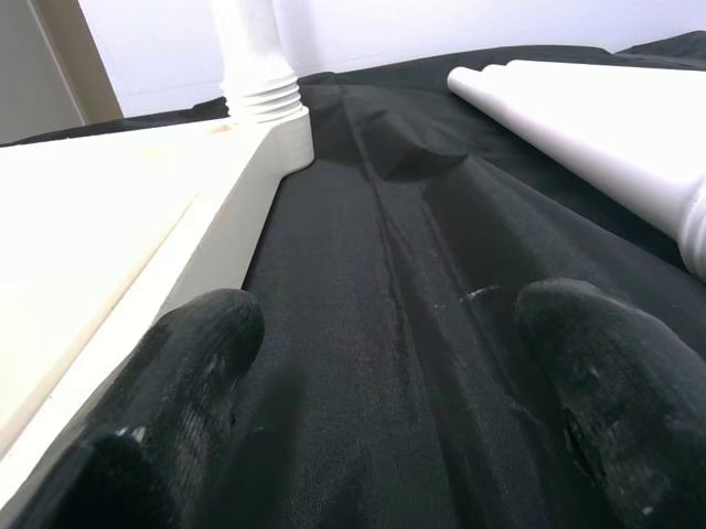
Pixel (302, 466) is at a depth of 12 centimeters.
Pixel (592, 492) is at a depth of 8 centimeters.
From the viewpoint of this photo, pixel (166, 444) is 6 centimeters away.
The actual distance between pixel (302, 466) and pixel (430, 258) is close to 11 centimeters.
